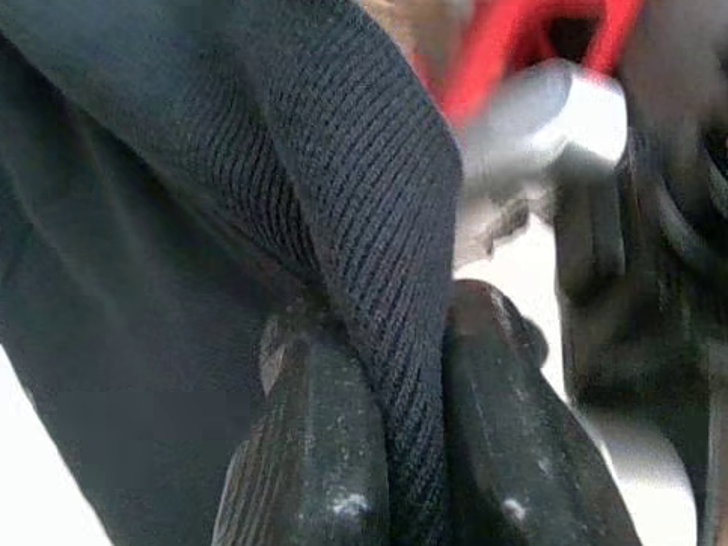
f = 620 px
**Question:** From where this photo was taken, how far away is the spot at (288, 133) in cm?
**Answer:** 7.3 cm

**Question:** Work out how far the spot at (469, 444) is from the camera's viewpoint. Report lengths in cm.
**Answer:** 6.1 cm

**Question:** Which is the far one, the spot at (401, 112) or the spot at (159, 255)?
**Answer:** the spot at (159, 255)

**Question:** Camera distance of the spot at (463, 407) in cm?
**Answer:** 6.4 cm

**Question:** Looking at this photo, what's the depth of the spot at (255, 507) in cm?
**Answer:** 5.6 cm

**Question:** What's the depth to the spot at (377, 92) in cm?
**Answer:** 7.1 cm

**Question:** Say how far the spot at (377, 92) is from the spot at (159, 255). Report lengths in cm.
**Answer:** 7.5 cm

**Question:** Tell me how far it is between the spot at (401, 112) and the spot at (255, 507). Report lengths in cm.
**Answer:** 4.6 cm

